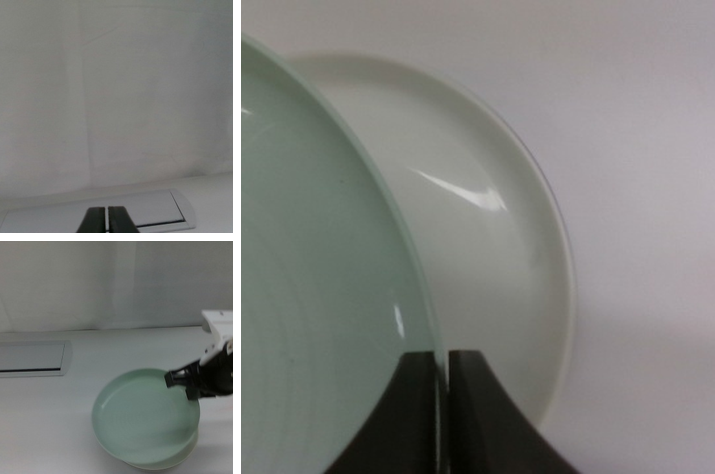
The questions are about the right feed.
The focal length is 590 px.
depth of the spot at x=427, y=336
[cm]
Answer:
about 19.1 centimeters
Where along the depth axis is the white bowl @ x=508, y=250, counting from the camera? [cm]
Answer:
about 22.1 centimeters
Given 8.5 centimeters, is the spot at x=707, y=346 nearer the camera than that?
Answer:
no
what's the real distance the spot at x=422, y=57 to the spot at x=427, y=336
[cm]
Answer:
about 10.8 centimeters
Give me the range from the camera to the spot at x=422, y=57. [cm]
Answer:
about 22.8 centimeters
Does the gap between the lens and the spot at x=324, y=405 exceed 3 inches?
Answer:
yes
